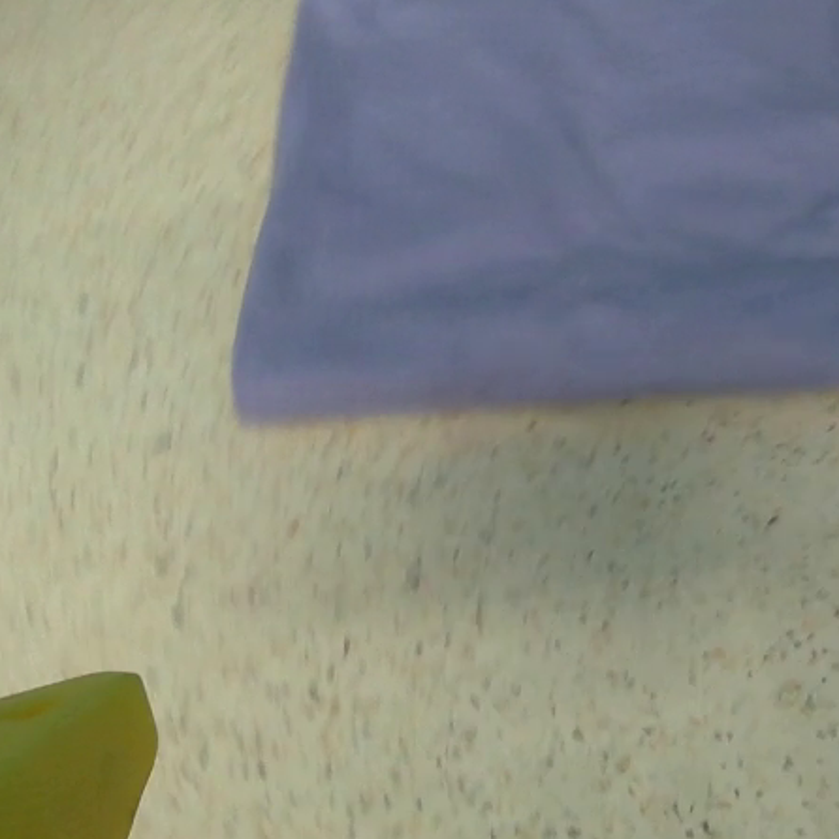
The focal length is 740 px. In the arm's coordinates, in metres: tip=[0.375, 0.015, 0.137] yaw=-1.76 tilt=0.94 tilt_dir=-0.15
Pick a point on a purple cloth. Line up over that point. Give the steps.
Purple cloth: at (561, 189)
Where the gripper would land: (540, 765)
Error right in the image ≈ 0.015 m
Error up in the image ≈ 0.199 m
Image right, in the arm's axes = (cos(yaw), sin(yaw)) = (cos(-1.76), sin(-1.76)) = (-0.188, -0.982)
Image up, in the arm's axes = (-sin(yaw), cos(yaw)) = (0.982, -0.188)
Move = error right * image right + error up * image up = 0.015 * (-0.188, -0.982) + 0.199 * (0.982, -0.188) = (0.193, -0.052) m
Goal = tip + move = (0.375, 0.015) + (0.193, -0.052) = (0.568, -0.037) m
Distance to move = sqrt(0.193^2 + (-0.052)^2) = 0.200 m
Lined up to begin with (within 0.02 m)? 0.200 >= 0.02, so no
